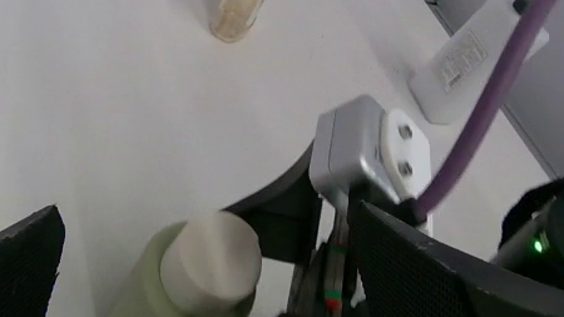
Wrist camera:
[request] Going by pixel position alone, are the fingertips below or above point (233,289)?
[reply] In the picture, the fingertips are above point (233,289).
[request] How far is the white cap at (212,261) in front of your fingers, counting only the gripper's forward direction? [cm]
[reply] Around 3.8cm forward.
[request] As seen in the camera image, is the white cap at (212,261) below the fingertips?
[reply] Yes.
